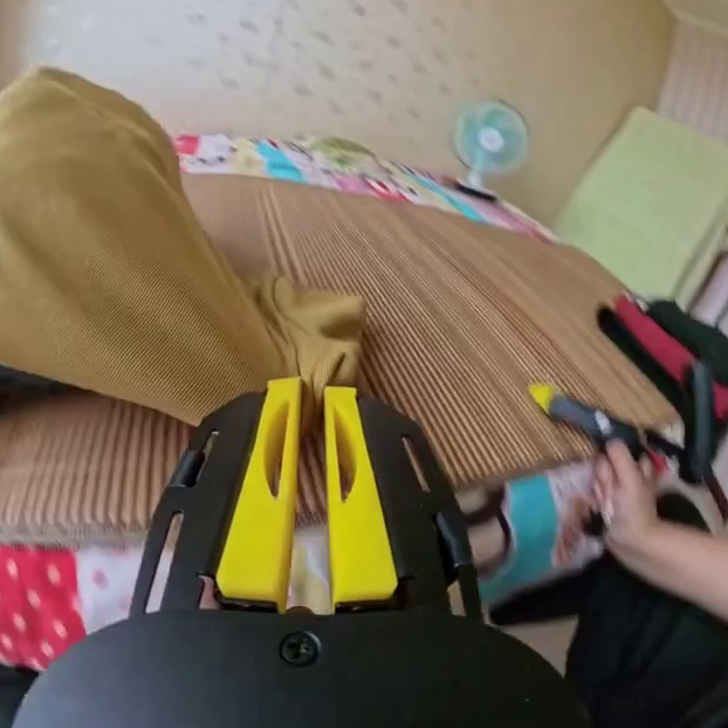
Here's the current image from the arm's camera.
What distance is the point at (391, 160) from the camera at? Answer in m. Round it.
I'd say 1.7 meters.
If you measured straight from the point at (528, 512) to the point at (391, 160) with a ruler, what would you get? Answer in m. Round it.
Just about 2.0 meters.
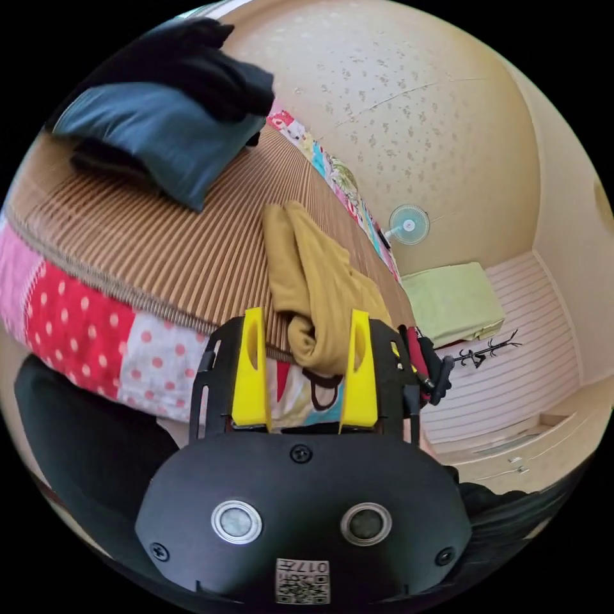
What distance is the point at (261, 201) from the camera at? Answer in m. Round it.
I'd say 0.3 meters.
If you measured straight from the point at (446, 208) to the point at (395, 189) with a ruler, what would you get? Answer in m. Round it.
Just about 0.7 meters.
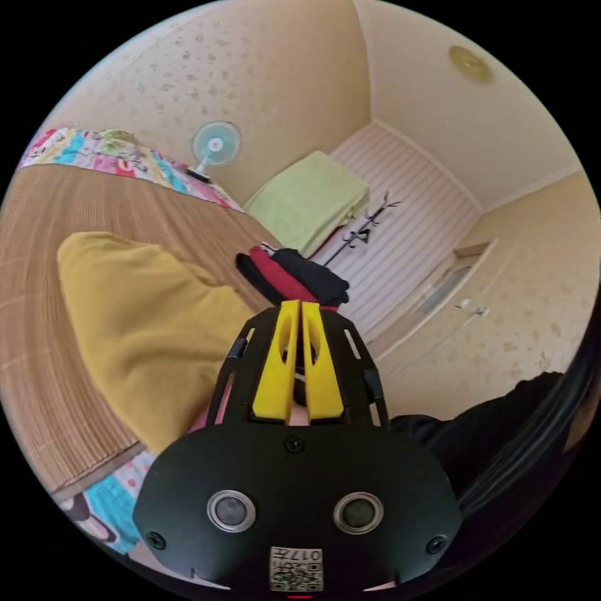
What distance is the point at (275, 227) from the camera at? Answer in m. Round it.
I'd say 2.2 meters.
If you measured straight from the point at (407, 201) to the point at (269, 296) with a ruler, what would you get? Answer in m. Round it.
Just about 2.6 meters.
